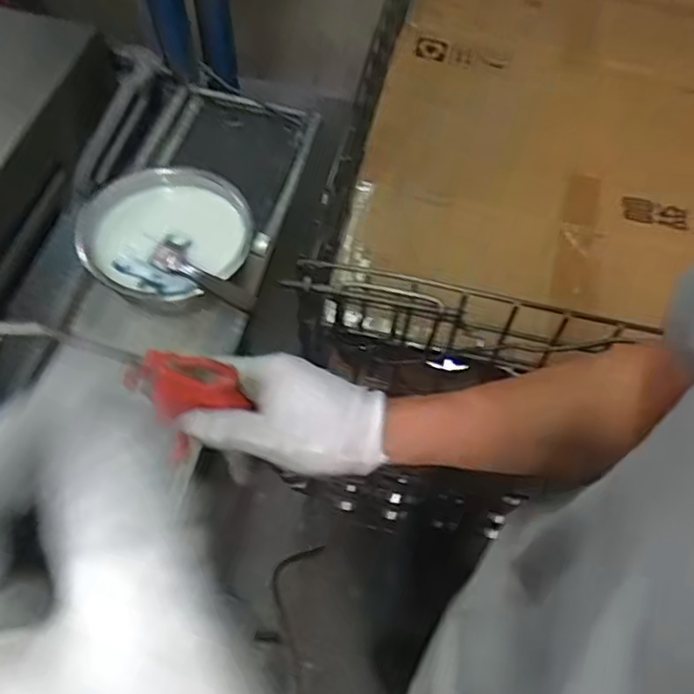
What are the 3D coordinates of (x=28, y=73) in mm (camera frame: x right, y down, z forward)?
(-369, -317, 742)

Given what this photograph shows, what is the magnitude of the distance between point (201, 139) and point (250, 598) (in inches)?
34.45

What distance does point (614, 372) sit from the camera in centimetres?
40.8

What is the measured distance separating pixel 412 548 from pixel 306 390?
968mm

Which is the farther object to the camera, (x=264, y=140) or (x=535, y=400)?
(x=264, y=140)

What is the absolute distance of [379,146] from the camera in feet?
2.826

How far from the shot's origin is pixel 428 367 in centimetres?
74.8

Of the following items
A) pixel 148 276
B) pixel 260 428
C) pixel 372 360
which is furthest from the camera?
pixel 372 360

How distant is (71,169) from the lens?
31.31 inches

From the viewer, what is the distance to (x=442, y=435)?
409mm

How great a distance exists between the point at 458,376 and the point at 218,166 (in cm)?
40.7

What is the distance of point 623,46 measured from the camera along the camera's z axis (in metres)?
0.927

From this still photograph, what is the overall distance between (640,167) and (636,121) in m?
0.082

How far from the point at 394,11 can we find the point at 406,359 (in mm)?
516

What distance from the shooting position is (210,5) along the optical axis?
3.041 feet

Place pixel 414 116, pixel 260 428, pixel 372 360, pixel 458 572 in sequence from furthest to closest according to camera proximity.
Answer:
pixel 458 572 > pixel 414 116 > pixel 372 360 > pixel 260 428

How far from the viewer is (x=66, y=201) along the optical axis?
80.1 centimetres

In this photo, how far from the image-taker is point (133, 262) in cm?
65.1

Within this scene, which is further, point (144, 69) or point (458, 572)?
point (458, 572)

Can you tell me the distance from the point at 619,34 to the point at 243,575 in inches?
43.24

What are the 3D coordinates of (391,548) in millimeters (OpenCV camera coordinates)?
(87, 397, 1260)

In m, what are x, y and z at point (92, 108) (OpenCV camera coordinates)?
(-0.320, -0.301, 0.807)
